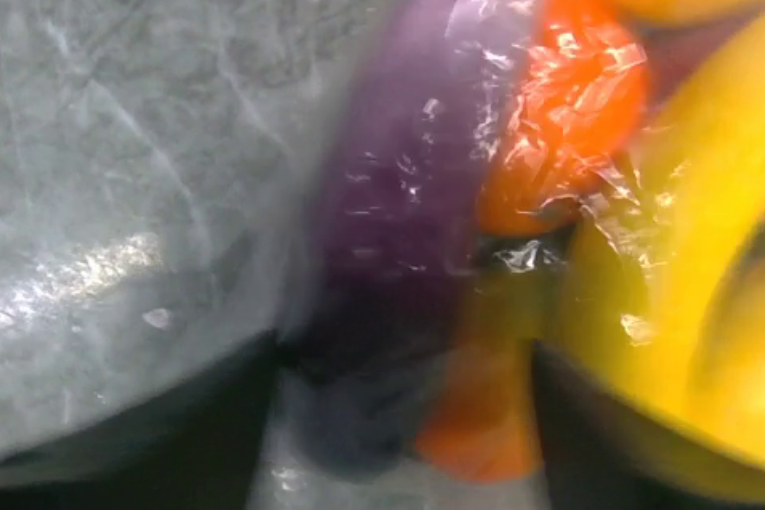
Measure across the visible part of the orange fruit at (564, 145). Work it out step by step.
Actual size ≈ 5.9 cm
Endpoints: (534, 233), (611, 11)
Size in the image = √((611 − 534)² + (233 − 11)²) = 235 px
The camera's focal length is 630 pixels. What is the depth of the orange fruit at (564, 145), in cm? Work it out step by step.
Distance from the camera = focal length × actual size / size in the image = 630 × 5.9 / 235 = 15.8 cm
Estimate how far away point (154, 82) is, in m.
0.194
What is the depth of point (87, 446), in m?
0.079
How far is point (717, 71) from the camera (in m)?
0.149
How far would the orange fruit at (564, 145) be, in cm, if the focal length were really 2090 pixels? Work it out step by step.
Distance from the camera = focal length × actual size / size in the image = 2090 × 5.9 / 235 = 52.5 cm
